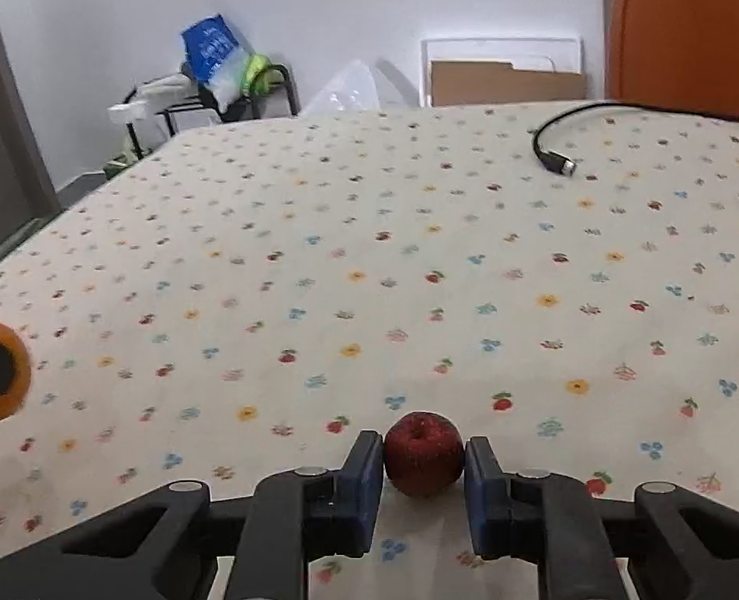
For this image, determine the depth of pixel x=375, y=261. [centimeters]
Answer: roughly 27.7 cm
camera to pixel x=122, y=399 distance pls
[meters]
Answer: roughly 0.230 m
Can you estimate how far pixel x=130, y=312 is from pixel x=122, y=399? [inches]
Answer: roughly 2.7 in
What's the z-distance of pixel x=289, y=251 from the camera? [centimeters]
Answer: roughly 30.0 cm
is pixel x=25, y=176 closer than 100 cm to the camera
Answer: nope
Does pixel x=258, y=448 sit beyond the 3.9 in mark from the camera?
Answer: yep
